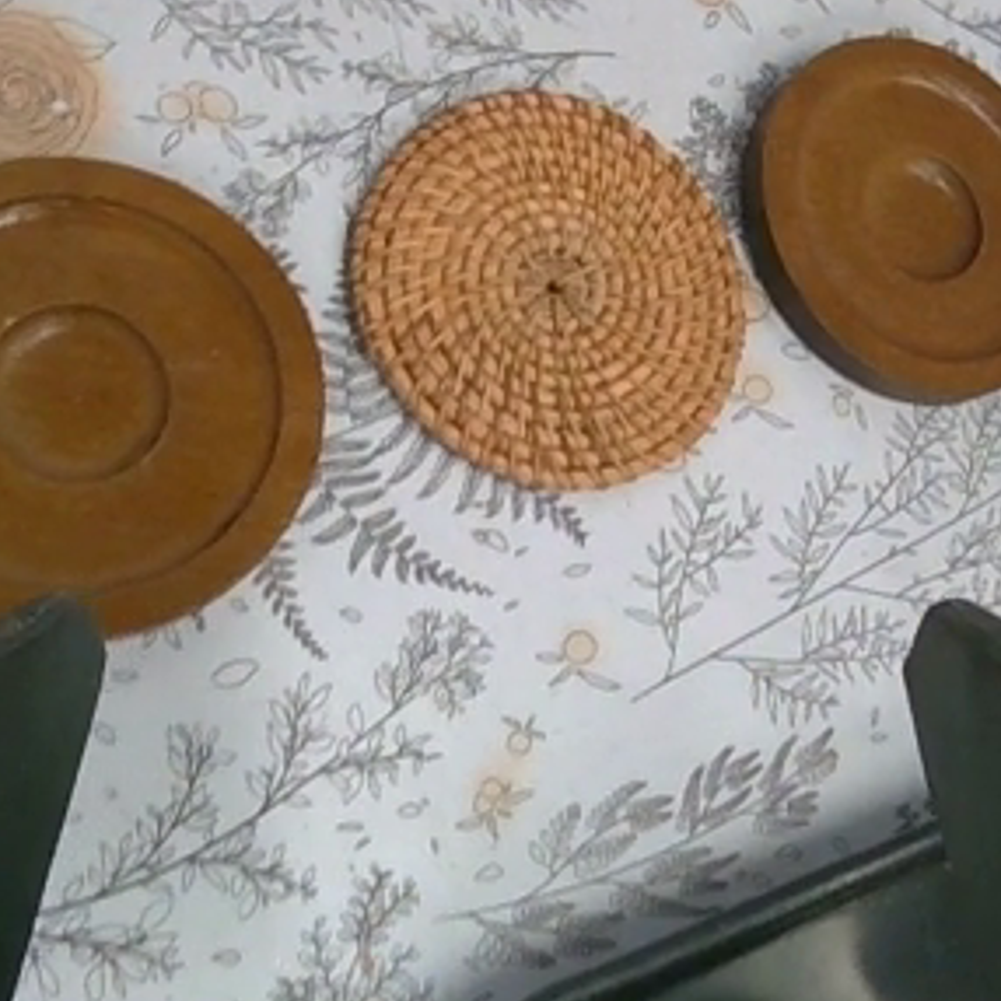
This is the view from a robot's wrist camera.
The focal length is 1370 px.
1. Calculate the distance from the ringed wooden coaster at (61, 369) to the round woven rattan disc at (544, 278). No need to be exact.
12 cm
2. Determine the physical width of the round woven rattan disc at (544, 278). No need to be exact.
10 cm
3. Could you figure out which of the round woven rattan disc at (544, 278) and the ringed wooden coaster at (61, 369) is farther away?
The round woven rattan disc
